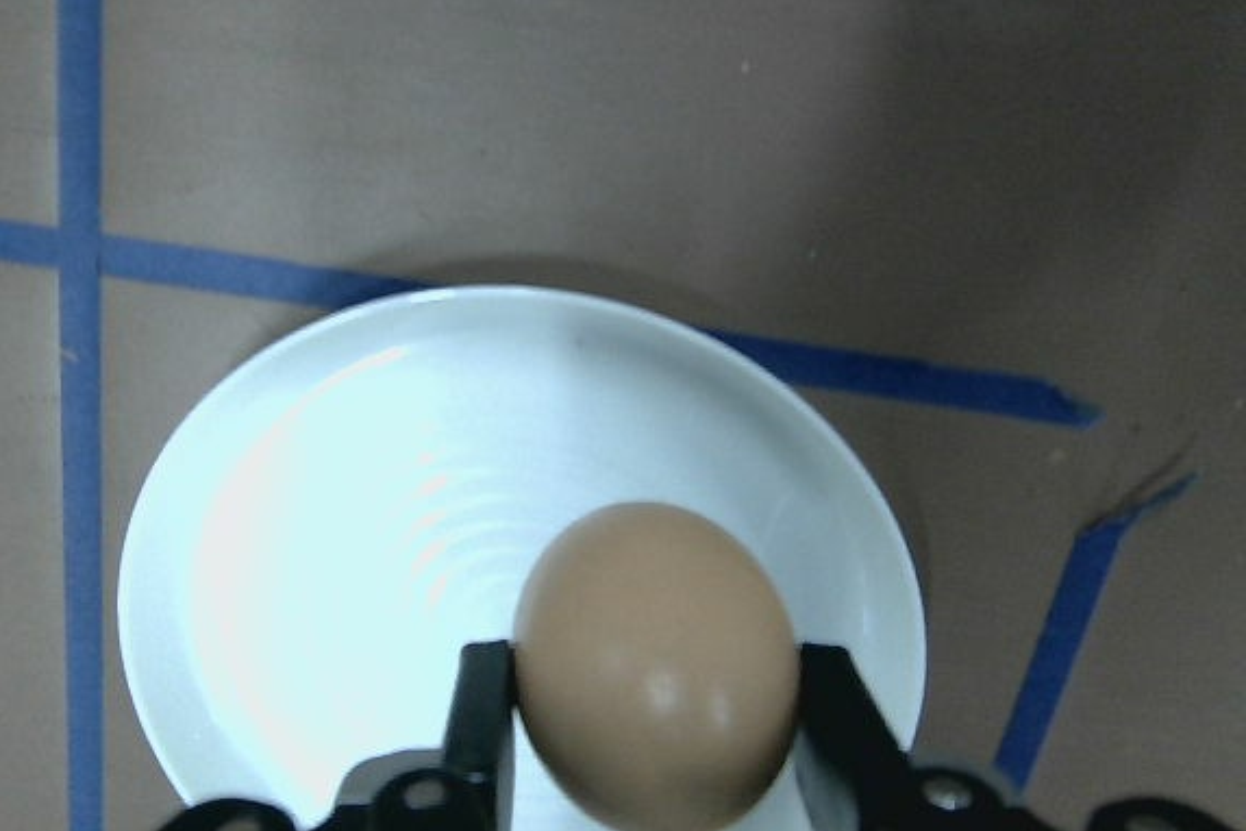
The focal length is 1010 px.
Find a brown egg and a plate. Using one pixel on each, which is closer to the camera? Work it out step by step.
Brown egg: pixel (659, 671), depth ~ 13.0 cm
Plate: pixel (344, 518), depth ~ 23.6 cm
Comparison: 13.0 < 23.6
Closer to the camera: brown egg
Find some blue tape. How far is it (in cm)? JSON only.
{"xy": [1099, 542], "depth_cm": 22.5}
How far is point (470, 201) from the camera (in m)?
0.21
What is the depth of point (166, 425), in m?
0.24
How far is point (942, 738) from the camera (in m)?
0.24
